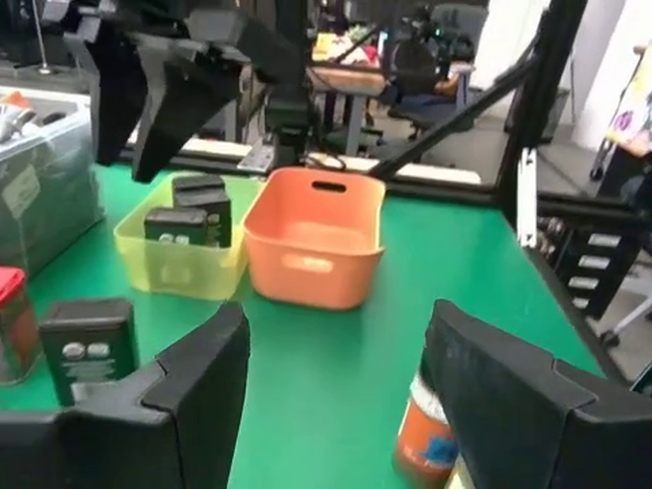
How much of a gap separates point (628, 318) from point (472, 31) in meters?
1.577

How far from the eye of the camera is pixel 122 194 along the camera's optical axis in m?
0.658

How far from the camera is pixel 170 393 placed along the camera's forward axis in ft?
0.200

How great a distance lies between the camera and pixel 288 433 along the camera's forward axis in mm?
332

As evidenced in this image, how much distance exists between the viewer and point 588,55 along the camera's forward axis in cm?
407.3

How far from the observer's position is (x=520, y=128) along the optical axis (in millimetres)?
696

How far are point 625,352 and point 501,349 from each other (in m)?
2.268

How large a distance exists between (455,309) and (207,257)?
0.360 meters

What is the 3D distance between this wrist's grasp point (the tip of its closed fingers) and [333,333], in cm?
33.7

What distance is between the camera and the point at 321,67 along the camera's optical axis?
2.041m

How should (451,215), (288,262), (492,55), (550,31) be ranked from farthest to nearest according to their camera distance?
(492,55), (451,215), (550,31), (288,262)

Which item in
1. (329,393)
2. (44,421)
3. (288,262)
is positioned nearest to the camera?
(44,421)

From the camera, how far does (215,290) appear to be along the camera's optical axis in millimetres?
452

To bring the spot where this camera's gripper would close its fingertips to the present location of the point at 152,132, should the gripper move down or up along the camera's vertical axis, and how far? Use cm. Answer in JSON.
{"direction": "up", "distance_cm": 8.4}

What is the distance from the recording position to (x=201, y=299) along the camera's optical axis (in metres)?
0.459

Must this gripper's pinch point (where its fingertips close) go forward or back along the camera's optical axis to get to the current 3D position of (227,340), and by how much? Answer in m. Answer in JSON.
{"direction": "back", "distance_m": 0.029}

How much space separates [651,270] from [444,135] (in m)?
2.238

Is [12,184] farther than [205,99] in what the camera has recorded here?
Yes

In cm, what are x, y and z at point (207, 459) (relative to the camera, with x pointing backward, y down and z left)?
(-7.0, 3.5, 2.0)

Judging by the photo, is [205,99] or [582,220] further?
[582,220]

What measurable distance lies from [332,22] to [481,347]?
2.681 meters

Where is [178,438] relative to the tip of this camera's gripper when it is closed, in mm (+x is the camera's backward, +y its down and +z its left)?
(52, 6, 22)

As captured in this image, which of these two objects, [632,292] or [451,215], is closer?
[451,215]

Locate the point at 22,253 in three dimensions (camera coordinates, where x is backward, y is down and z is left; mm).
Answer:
(-427, 9, 310)

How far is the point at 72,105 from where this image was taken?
0.532 meters

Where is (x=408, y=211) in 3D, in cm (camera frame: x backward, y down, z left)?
(-72.7, -5.4, -13.2)

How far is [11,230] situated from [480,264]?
0.548m
